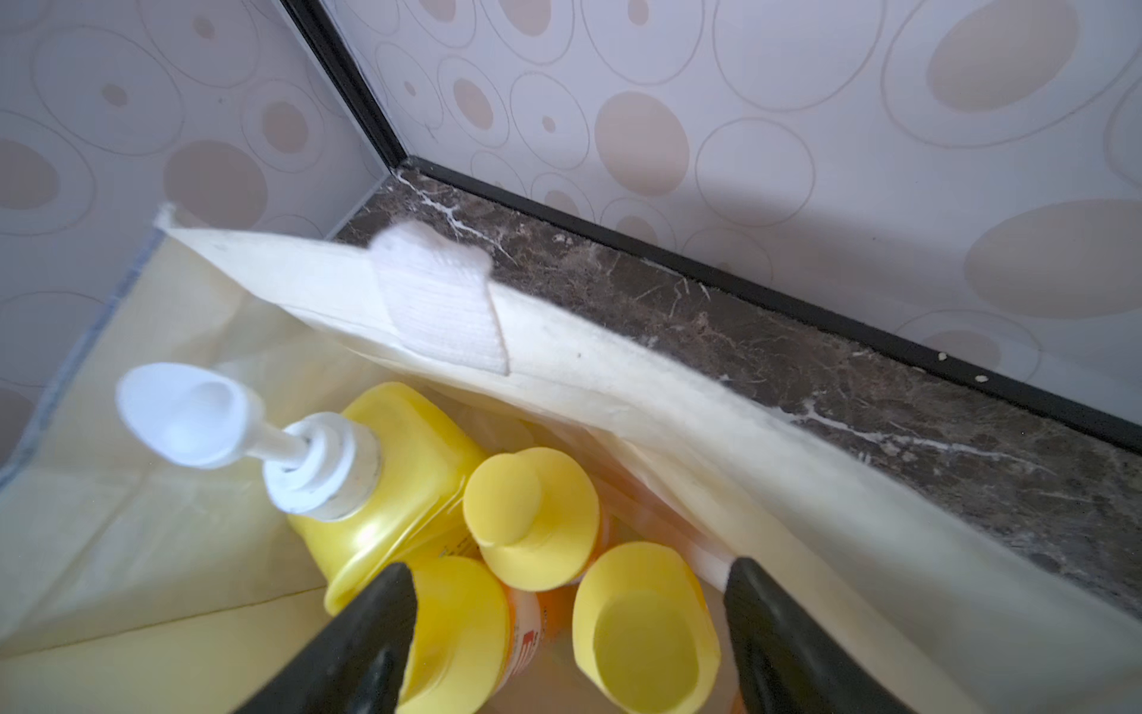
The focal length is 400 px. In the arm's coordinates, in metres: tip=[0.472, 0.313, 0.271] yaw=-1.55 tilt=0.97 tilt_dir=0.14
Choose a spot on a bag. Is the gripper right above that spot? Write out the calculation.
Bag: pixel (140, 544)
Where the gripper would land: (626, 587)
Offset right in the image ≈ -0.157 m
Offset up in the image ≈ 0.011 m
Image right, in the arm's axes = (cos(yaw), sin(yaw)) = (cos(-1.55), sin(-1.55)) = (0.021, -1.000)
Image up, in the arm's axes = (-sin(yaw), cos(yaw)) = (1.000, 0.021)
Move = offset right × image right + offset up × image up = -0.157 × (0.021, -1.000) + 0.011 × (1.000, 0.021) = (0.008, 0.157) m
New position = tip + move = (0.472, 0.313) + (0.008, 0.157) = (0.480, 0.470) m
Distance to move = √(0.008² + 0.157²) = 0.157 m
Lined up (within 0.02 m)? 0.157 ≥ 0.02, so no
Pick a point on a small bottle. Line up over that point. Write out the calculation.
Small bottle: pixel (485, 626)
Where the gripper would land: (626, 587)
Offset right in the image ≈ -0.043 m
Offset up in the image ≈ -0.012 m
Image right, in the arm's axes = (cos(yaw), sin(yaw)) = (cos(-1.55), sin(-1.55)) = (0.021, -1.000)
Image up, in the arm's axes = (-sin(yaw), cos(yaw)) = (1.000, 0.021)
Move = offset right × image right + offset up × image up = -0.043 × (0.021, -1.000) + (-0.012) × (1.000, 0.021) = (-0.013, 0.043) m
New position = tip + move = (0.472, 0.313) + (-0.013, 0.043) = (0.459, 0.356) m
Distance to move = √((-0.013)² + 0.043²) = 0.045 m
Lined up to begin with (within 0.02 m)? 0.045 ≥ 0.02, so no
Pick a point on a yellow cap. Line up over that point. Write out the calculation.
Yellow cap: pixel (533, 516)
Where the gripper would land: (626, 587)
Offset right in the image ≈ -0.017 m
Offset up in the image ≈ 0.018 m
Image right, in the arm's axes = (cos(yaw), sin(yaw)) = (cos(-1.55), sin(-1.55)) = (0.021, -1.000)
Image up, in the arm's axes = (-sin(yaw), cos(yaw)) = (1.000, 0.021)
Move = offset right × image right + offset up × image up = -0.017 × (0.021, -1.000) + 0.018 × (1.000, 0.021) = (0.018, 0.017) m
New position = tip + move = (0.472, 0.313) + (0.018, 0.017) = (0.490, 0.330) m
Distance to move = √(0.018² + 0.017²) = 0.025 m
Lined up to begin with (within 0.02 m)? 0.025 ≥ 0.02, so no
